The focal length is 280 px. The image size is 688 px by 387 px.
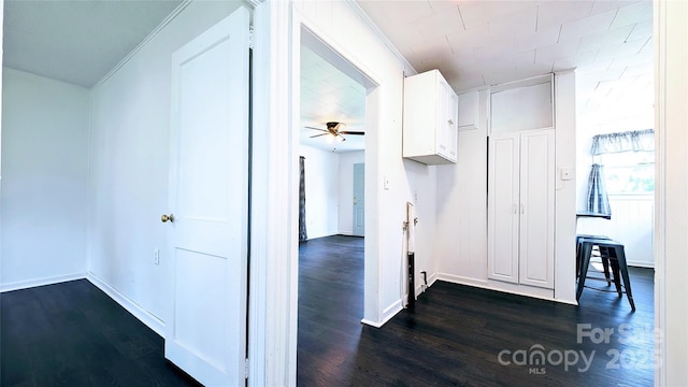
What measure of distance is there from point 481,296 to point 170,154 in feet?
10.4

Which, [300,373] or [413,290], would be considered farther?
[413,290]

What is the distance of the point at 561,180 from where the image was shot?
2924 mm

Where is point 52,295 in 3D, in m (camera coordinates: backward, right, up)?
(-2.89, -2.96, -1.03)

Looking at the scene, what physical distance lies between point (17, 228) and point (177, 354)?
292 centimetres

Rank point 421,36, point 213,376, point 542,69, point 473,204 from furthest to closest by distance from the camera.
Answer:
point 473,204 → point 542,69 → point 421,36 → point 213,376

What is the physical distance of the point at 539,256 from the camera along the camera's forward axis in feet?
9.99

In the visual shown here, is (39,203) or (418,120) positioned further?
(39,203)

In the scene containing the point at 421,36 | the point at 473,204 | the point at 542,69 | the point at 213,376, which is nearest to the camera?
the point at 213,376

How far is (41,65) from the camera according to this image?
2.94 m

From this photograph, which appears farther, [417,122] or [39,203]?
[39,203]

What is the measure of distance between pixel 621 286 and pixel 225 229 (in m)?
4.29

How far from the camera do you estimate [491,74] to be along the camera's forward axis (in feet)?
9.99

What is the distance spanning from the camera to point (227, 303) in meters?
1.50

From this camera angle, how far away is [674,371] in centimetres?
90

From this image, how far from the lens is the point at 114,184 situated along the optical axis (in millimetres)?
2871

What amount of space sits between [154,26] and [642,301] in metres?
5.17

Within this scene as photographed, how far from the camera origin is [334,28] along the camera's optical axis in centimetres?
186

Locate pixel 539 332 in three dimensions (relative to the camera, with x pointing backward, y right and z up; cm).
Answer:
(-225, 154, -110)

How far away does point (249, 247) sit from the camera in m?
1.48

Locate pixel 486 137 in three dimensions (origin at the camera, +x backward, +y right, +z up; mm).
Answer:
(-3355, 1679, 665)

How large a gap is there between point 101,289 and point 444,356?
3.49 m

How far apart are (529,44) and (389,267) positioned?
2.28 metres
